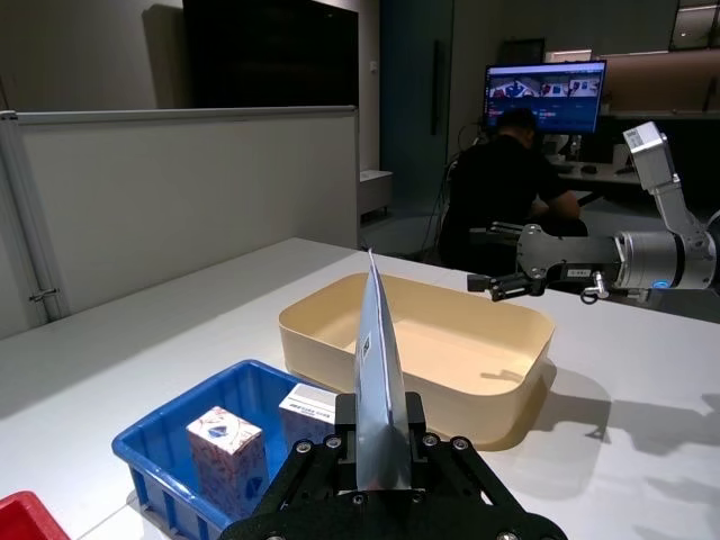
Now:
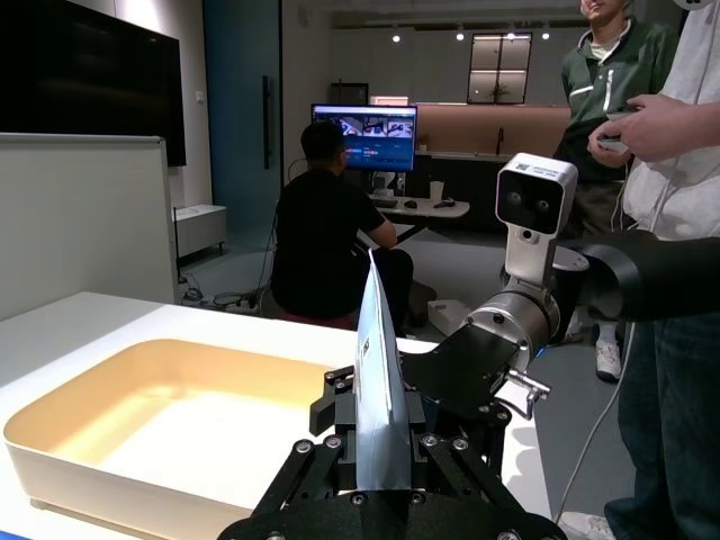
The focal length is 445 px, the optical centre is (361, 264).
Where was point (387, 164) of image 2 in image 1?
[566, 127]
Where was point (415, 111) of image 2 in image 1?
[603, 66]
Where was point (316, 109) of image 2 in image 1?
[491, 71]
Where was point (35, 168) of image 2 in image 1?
[267, 135]
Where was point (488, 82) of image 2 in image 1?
[701, 22]
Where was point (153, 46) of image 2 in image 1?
[333, 21]
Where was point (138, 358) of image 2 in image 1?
[353, 286]
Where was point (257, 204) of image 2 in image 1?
[422, 169]
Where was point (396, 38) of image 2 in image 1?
out of view
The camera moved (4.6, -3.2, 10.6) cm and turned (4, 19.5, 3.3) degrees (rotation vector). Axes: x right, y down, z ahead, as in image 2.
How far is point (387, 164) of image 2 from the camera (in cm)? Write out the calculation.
Match in image 1: (566, 127)
Lens distortion: small
Corrected for the turn = (566, 127) rotated by (-4, -19.5, -3.3) degrees = (393, 164)
Disparity in x = 393 - 387 = 6 px, too small to triangulate
Estimated depth ≈ 228.6 cm
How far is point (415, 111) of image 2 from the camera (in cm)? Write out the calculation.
Match in image 1: (603, 66)
Lens distortion: small
Corrected for the turn = (603, 66) rotated by (-4, -19.5, -3.3) degrees = (419, 113)
Disparity in x = 419 - 415 = 4 px, too small to triangulate
Estimated depth ≈ 215.6 cm
